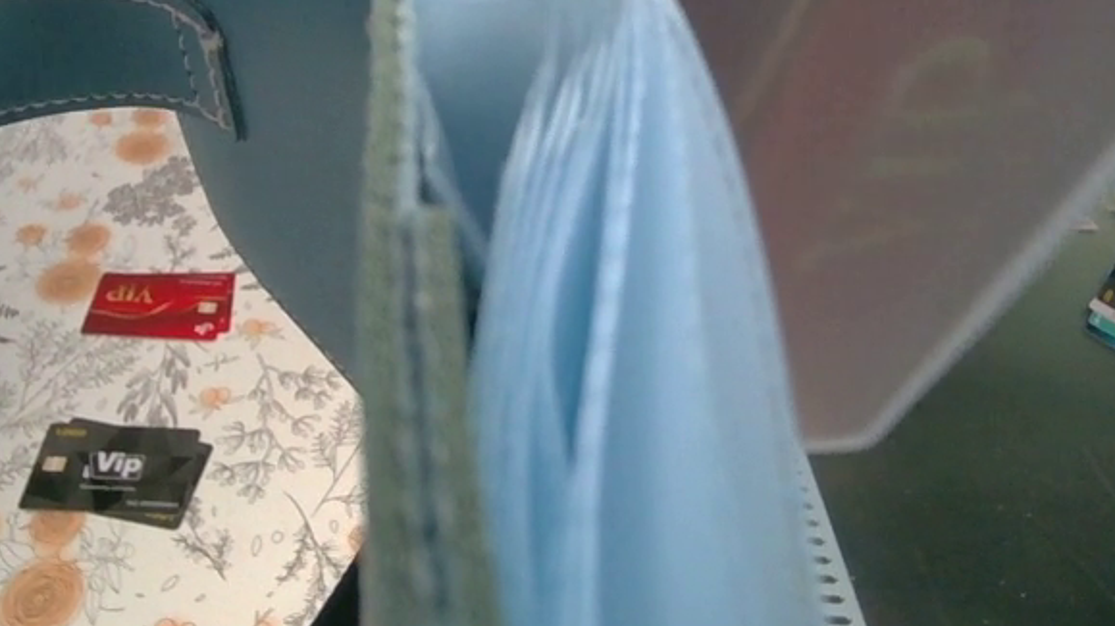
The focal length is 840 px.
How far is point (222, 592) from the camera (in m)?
0.42
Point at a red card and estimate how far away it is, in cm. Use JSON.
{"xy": [149, 305], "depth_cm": 55.0}
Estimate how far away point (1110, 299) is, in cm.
65.6
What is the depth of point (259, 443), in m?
0.49
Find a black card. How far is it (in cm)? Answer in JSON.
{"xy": [120, 472], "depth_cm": 46.2}
